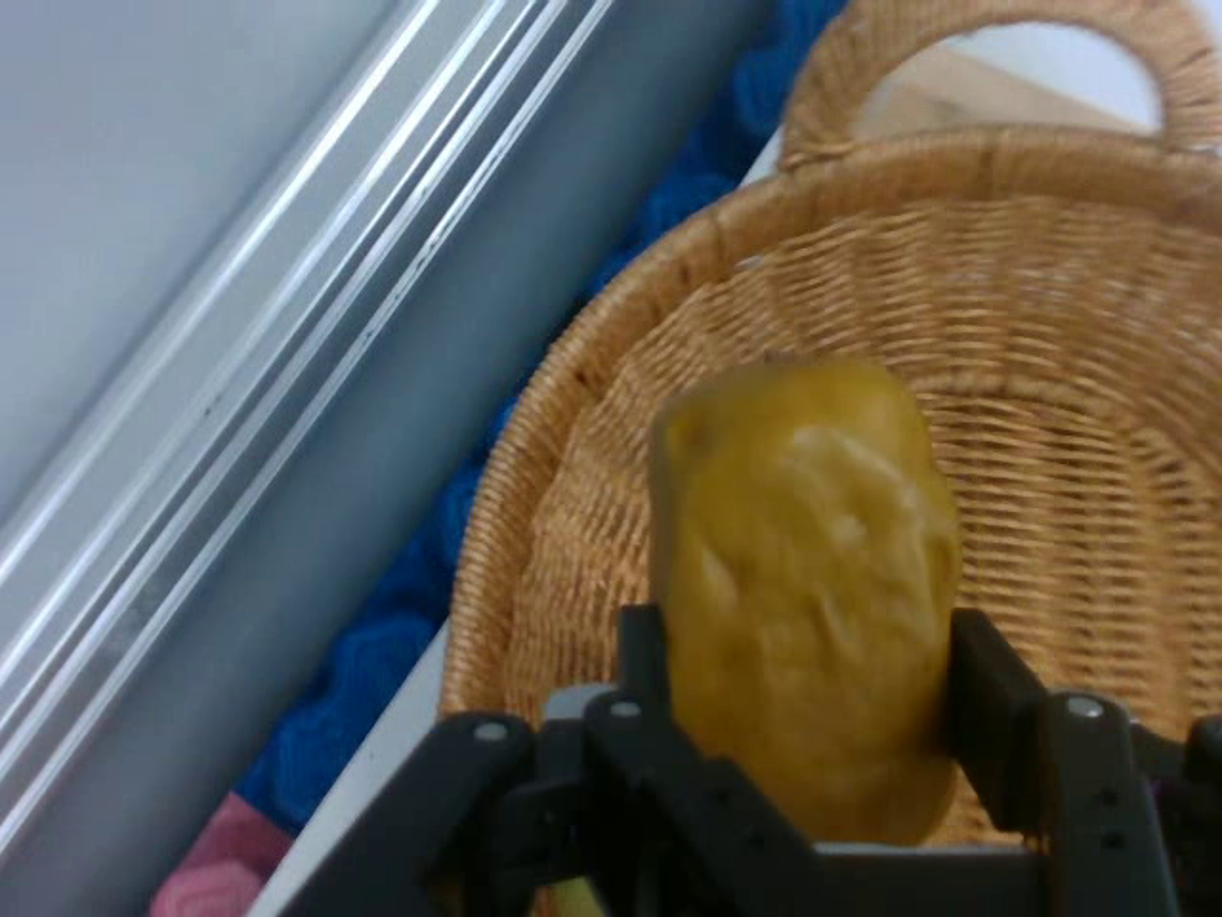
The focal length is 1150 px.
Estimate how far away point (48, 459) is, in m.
0.493
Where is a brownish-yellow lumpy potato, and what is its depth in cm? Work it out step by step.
Pixel: (806, 595)
Endpoints: (651, 598), (953, 603)
Apparent size = sqrt((953 - 651)^2 + (603 - 598)^2) = 302 px
Actual size ≈ 4.3 cm
Depth = focal length * actual size / apparent size = 1150 * 4.3 / 302 = 16.4 cm
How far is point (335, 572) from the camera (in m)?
0.615
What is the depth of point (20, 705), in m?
0.480
